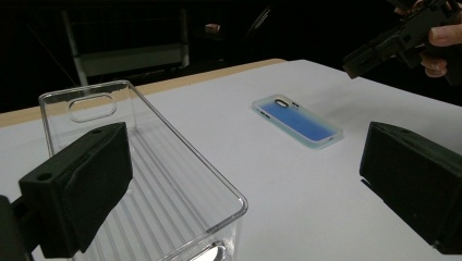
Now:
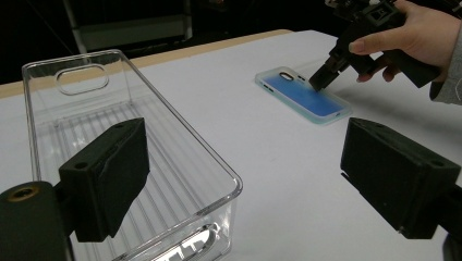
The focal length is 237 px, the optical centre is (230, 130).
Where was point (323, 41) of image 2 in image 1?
[314, 70]
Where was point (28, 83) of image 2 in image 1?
[45, 111]
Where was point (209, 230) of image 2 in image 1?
[218, 247]
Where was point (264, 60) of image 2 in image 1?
[260, 88]
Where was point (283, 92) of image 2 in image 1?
[279, 118]
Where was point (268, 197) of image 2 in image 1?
[269, 218]
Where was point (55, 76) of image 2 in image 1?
[67, 105]
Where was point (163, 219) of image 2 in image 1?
[170, 240]
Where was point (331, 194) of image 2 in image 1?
[328, 214]
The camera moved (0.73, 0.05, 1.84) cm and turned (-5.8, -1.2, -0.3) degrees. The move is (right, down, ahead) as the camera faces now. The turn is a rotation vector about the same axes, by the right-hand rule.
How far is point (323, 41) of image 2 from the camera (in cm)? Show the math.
Same point in image 1: (314, 70)
Lens distortion: small
Without the rotation = (314, 70) rotated by (5.8, 1.2, 0.3) degrees = (323, 44)
Shift in y = 44 − 41 = 3 px, too small to triangulate
Estimated depth ≈ 58.9 cm
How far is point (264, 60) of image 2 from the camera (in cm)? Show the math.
Same point in image 1: (260, 88)
Lens distortion: small
Without the rotation = (260, 88) rotated by (5.8, 1.2, 0.3) degrees = (266, 63)
Shift in y = 63 − 60 = 3 px, too small to triangulate
Estimated depth ≈ 47.5 cm
